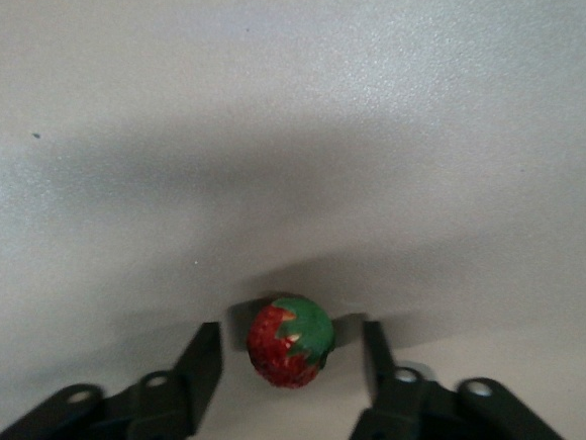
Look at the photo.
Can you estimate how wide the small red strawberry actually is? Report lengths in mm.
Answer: 31 millimeters
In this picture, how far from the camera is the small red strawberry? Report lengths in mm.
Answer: 140 millimeters
